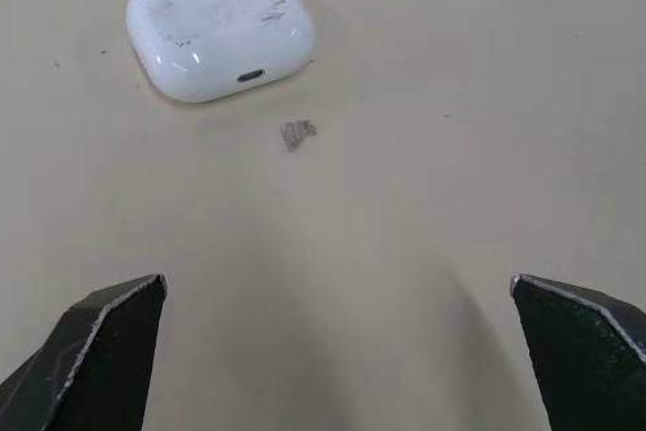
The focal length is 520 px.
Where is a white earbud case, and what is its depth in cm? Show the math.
Position in the image: (217, 30)
Opposite edges: (137, 53), (302, 5)
Size in pixels = sqrt((302 - 137)^2 + (53 - 5)^2) = 172 px
True size ≈ 5.1 cm
Depth = focal length * true size / size in pixels = 520 * 5.1 / 172 = 15.4 cm
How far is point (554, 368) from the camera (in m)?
0.08
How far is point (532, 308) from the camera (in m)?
0.09
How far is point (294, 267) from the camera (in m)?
0.12
